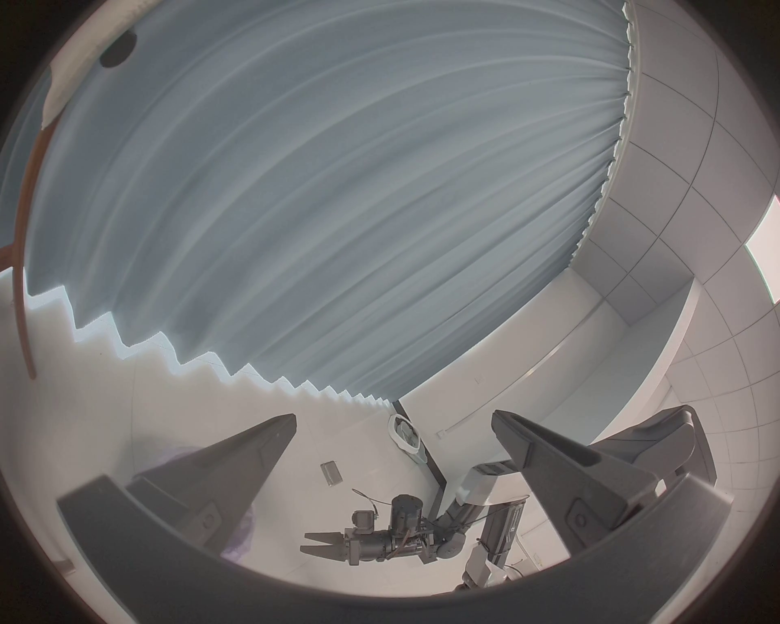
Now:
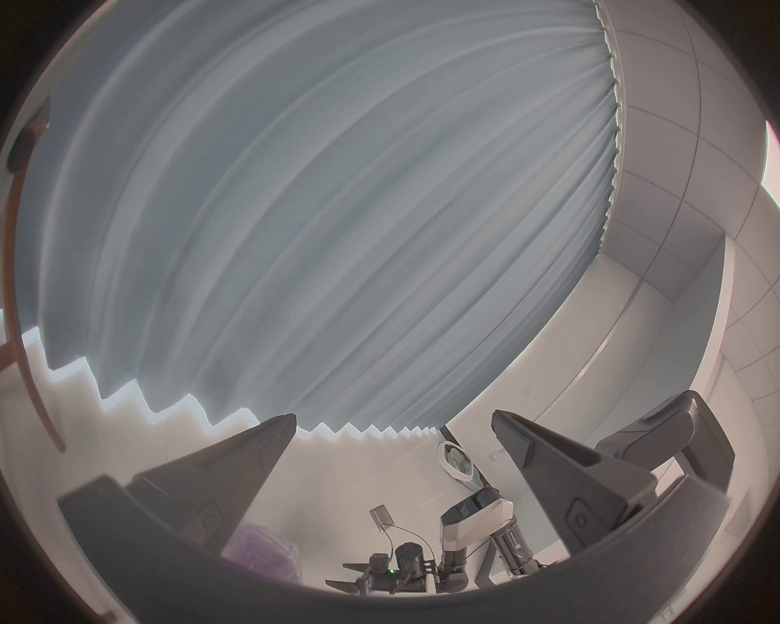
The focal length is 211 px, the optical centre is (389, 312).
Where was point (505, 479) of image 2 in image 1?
[448, 457]
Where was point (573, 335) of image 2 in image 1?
[528, 335]
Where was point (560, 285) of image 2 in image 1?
[524, 287]
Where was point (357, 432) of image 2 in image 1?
[315, 390]
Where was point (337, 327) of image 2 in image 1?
[313, 282]
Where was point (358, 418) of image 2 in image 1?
[317, 377]
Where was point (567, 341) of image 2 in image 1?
[522, 339]
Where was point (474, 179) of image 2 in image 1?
[461, 172]
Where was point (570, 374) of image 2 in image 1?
[520, 369]
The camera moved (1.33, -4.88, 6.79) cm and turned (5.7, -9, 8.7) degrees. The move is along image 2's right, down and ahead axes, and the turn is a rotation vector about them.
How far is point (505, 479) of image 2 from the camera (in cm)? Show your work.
Same point in image 1: (448, 457)
Lens distortion: too large to triangulate
Estimated depth ≈ 157.0 cm
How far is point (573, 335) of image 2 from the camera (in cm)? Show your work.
Same point in image 1: (528, 335)
Lens distortion: too large to triangulate
Estimated depth ≈ 169.9 cm
